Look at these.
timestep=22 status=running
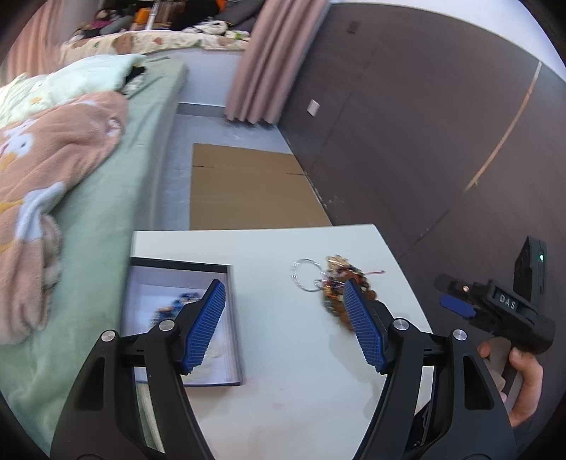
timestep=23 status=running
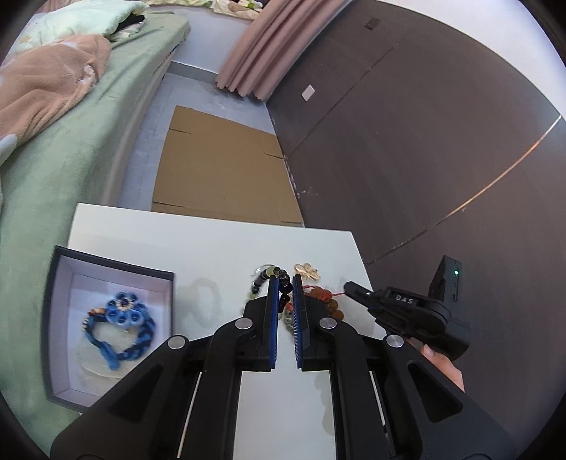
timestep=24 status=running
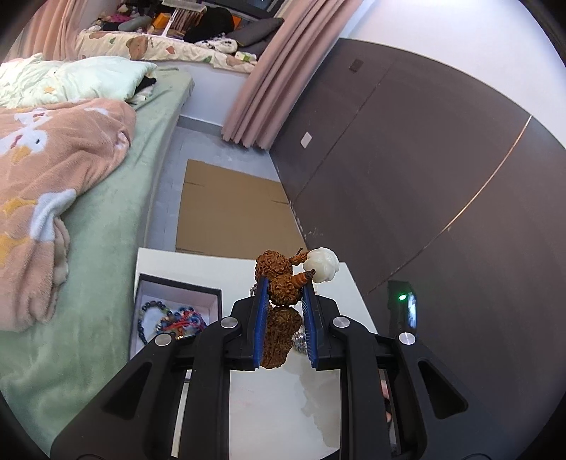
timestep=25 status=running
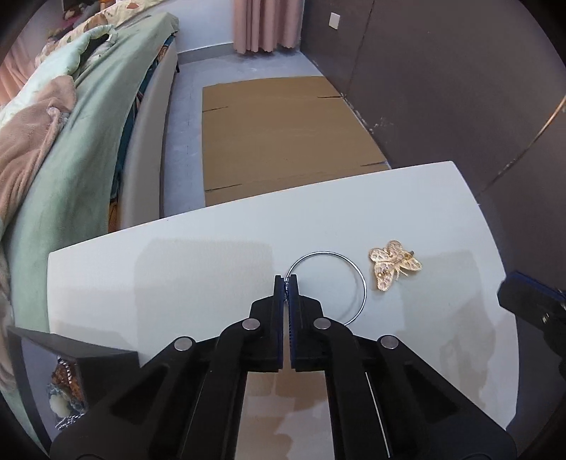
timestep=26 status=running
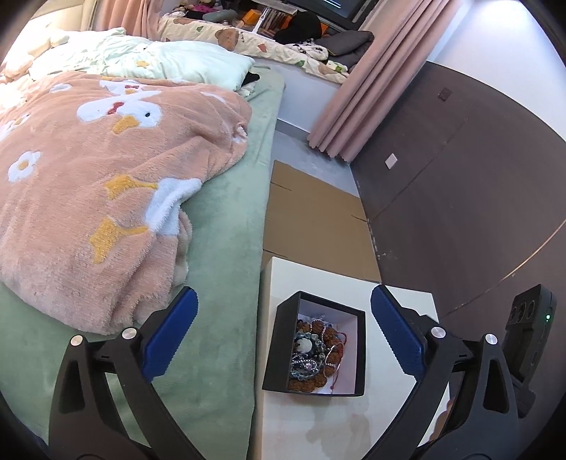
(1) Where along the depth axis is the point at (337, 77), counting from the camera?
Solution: 127.2 cm.
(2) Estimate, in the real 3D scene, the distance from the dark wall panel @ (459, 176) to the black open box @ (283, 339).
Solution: 106.8 cm.
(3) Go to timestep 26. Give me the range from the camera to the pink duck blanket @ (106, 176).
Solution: 18.0 cm.
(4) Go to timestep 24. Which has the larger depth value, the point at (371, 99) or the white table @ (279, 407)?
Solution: The point at (371, 99).
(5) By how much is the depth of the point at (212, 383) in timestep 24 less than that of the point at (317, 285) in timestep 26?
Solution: 28.3 cm.
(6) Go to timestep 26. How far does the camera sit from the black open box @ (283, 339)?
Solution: 21.6 cm.
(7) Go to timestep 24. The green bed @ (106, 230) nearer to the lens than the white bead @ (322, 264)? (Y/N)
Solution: N.
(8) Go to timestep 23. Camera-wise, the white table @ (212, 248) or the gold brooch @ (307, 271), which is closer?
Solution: The white table.
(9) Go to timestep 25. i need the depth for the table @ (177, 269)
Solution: 12.8 cm.
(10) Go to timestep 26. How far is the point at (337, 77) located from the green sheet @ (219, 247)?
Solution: 155.4 cm.
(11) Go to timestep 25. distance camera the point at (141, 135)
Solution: 42.9 cm.
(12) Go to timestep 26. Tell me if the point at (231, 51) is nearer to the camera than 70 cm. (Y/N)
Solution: N.
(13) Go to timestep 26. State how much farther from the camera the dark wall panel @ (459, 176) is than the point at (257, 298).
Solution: 48.0 cm.
